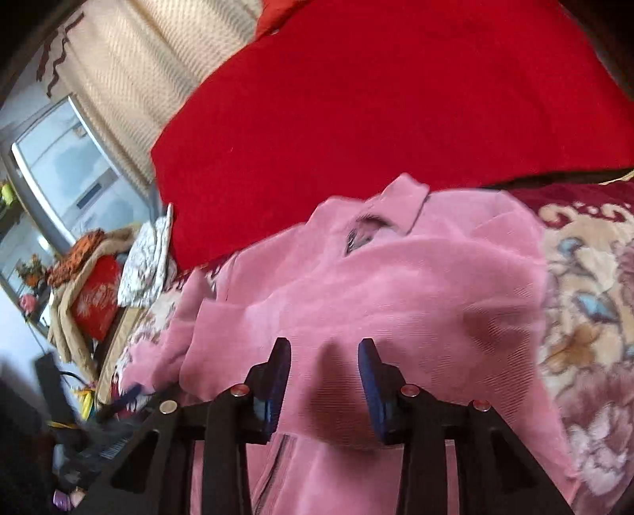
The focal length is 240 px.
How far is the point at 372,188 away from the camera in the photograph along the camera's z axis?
35.4cm

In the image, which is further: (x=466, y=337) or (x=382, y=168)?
(x=382, y=168)

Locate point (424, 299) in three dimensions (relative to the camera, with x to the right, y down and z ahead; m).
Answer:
(0.069, 0.026, 0.144)

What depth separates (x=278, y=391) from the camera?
8.7 centimetres

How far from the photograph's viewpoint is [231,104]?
46.9 centimetres

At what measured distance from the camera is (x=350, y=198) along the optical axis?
378 millimetres

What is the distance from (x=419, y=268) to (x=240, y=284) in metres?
0.227

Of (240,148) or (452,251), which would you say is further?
(240,148)

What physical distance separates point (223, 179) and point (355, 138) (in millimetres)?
332

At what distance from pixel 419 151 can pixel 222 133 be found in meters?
0.448

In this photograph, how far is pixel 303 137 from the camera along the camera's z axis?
40.1cm

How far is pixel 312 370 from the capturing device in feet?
0.493

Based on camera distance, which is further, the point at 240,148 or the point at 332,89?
the point at 240,148

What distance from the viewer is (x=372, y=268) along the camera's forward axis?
19.0 cm

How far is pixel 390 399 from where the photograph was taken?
7.2 cm

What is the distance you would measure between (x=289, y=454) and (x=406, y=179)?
30.4 cm

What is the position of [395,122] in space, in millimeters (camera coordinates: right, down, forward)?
(113, -203, 309)
